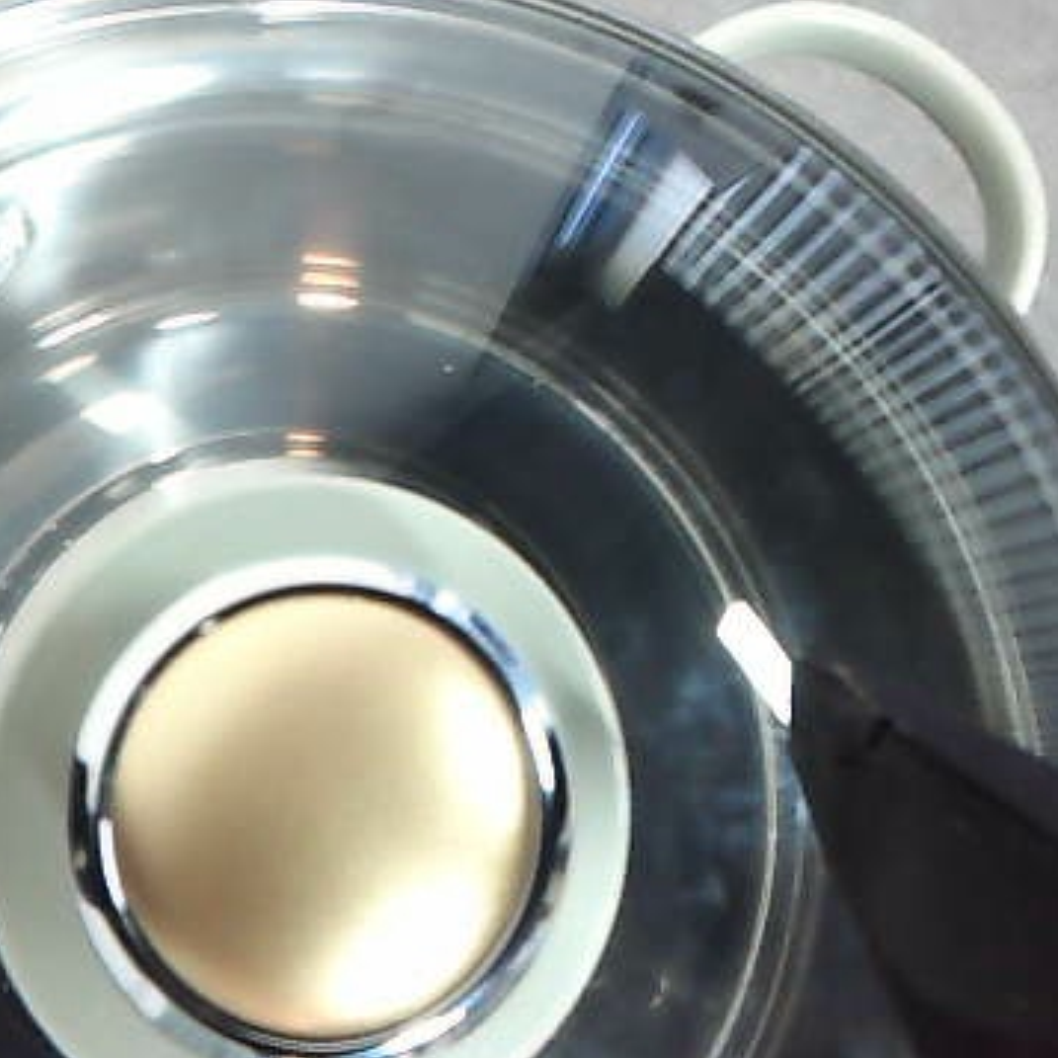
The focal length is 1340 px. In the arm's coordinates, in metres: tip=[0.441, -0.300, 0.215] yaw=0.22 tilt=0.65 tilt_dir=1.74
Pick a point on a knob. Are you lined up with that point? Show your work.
Knob: at (318, 813)
Spot straight below the gripper: (346, 753)
Error right in the image ≈ -0.002 m
Error up in the image ≈ -0.006 m
Image right, in the arm's axes = (cos(yaw), sin(yaw)) = (cos(0.22), sin(0.22)) = (0.976, 0.218)
Image up, in the arm's axes = (-sin(yaw), cos(yaw)) = (-0.218, 0.976)
Move = error right * image right + error up * image up = -0.002 * (0.976, 0.218) + (-0.006) * (-0.218, 0.976) = (-0.001, -0.006) m
New position = tip + move = (0.441, -0.300) + (-0.001, -0.006) = (0.440, -0.306) m
Length of the move = sqrt((-0.001)^2 + (-0.006)^2) = 0.006 m
Lined up (within 0.02 m)? 0.006 < 0.02, so yes
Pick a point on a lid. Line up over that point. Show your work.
Lid: at (262, 306)
Spot straight below the gripper: (346, 753)
Error right in the image ≈ -0.011 m
Error up in the image ≈ 0.074 m
Image right, in the arm's axes = (cos(yaw), sin(yaw)) = (cos(0.22), sin(0.22)) = (0.976, 0.218)
Image up, in the arm's axes = (-sin(yaw), cos(yaw)) = (-0.218, 0.976)
Move = error right * image right + error up * image up = -0.011 * (0.976, 0.218) + 0.074 * (-0.218, 0.976) = (-0.027, 0.070) m
New position = tip + move = (0.441, -0.300) + (-0.027, 0.070) = (0.414, -0.230) m
Length of the move = sqrt((-0.027)^2 + 0.070^2) = 0.075 m
Lined up before the move (within 0.02 m)? 0.075 >= 0.02, so no
